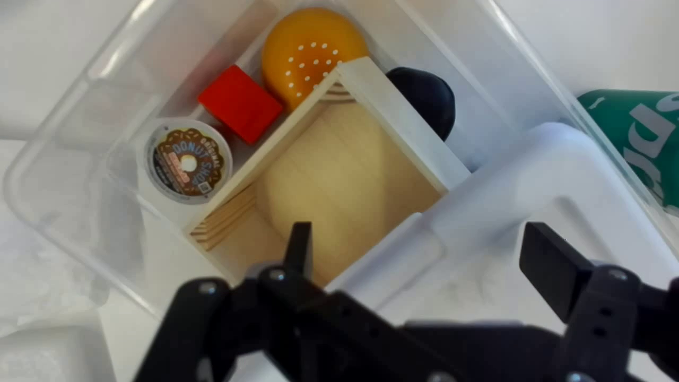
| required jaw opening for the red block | 3.9 centimeters |
